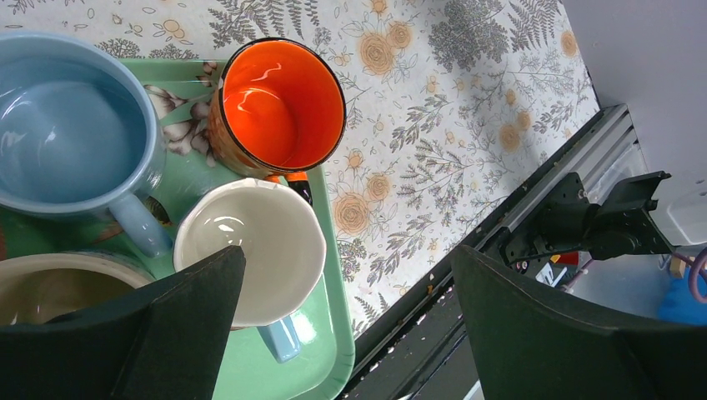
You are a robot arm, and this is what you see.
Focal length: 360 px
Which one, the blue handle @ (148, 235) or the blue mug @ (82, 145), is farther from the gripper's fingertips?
the blue mug
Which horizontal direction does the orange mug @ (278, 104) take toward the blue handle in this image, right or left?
left
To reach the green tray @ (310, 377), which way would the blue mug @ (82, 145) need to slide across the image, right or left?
right
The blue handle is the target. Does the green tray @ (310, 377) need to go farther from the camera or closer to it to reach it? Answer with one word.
closer
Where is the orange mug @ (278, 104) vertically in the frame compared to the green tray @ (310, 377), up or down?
up
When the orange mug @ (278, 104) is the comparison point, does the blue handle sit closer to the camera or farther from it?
closer
